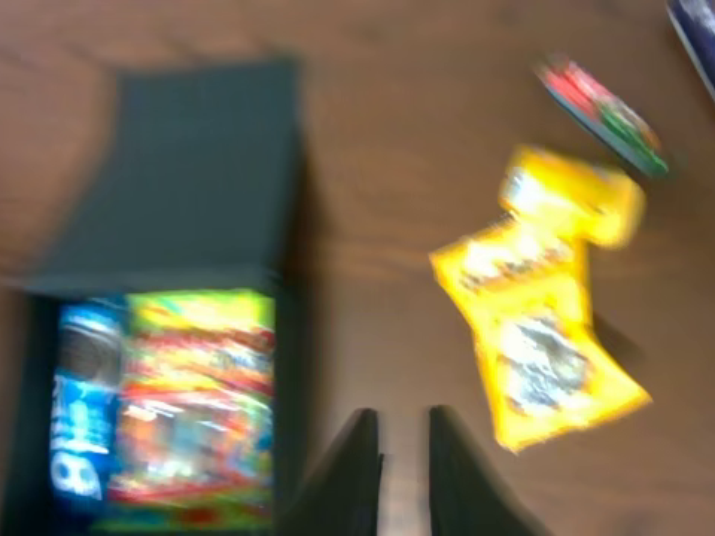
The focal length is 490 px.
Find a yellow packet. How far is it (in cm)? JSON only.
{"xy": [578, 198], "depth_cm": 36.1}
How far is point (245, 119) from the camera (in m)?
0.459
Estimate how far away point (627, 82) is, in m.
0.435
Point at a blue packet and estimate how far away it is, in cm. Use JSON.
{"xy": [708, 42], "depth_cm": 41.5}
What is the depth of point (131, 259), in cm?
36.2
